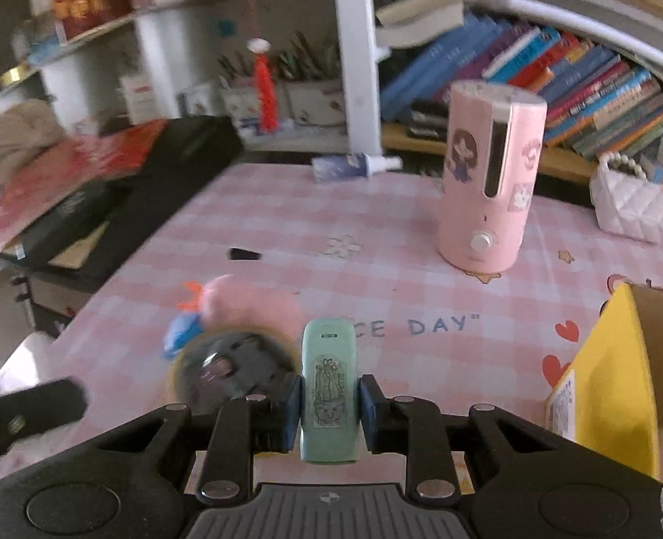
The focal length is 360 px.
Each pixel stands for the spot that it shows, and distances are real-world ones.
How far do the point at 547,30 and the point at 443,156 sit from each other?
25.5 centimetres

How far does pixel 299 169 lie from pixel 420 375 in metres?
0.37

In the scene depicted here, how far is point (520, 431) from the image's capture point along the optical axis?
0.07m

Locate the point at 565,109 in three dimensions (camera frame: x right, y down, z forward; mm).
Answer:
(337, -238, 415)

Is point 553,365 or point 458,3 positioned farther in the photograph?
point 458,3

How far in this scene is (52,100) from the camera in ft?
2.17

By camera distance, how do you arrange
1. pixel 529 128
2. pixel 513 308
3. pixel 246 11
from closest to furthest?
pixel 529 128 → pixel 513 308 → pixel 246 11

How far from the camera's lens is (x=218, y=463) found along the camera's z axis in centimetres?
6.1

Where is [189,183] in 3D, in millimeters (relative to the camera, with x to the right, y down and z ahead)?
(-199, -124, 482)

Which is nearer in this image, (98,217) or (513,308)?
(513,308)

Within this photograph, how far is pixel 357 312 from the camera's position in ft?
0.98

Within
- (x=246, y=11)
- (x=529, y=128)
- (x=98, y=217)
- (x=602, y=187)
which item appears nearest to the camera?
(x=529, y=128)

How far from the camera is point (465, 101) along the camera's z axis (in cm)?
24.4

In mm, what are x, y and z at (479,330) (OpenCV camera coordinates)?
(118, 47, 273)

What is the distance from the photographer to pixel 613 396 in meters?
0.12

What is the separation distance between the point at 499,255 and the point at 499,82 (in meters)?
0.30

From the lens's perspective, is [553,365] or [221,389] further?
[553,365]

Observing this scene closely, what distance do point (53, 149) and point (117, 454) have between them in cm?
86.9

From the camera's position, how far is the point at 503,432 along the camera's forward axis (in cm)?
7.6

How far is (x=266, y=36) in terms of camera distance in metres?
0.68

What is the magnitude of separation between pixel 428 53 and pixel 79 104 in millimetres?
882

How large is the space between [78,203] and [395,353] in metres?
0.44

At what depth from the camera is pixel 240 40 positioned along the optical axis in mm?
699
